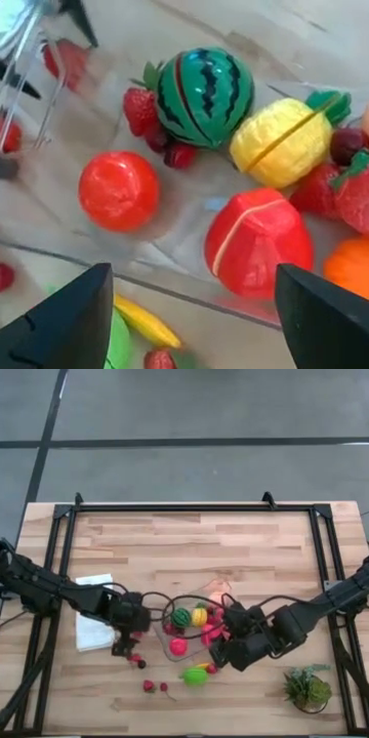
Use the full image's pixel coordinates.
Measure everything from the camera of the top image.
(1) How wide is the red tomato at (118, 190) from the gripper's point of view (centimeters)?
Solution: I'd say 5.3 centimeters.
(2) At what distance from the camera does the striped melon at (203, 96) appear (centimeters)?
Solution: 23.7 centimeters from the camera.
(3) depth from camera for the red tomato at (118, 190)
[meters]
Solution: Estimated at 0.249 meters.
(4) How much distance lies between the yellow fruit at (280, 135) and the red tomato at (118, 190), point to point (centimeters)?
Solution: Approximately 10.3 centimeters.
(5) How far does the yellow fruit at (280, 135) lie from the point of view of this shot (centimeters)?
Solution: 22.3 centimeters, roughly.
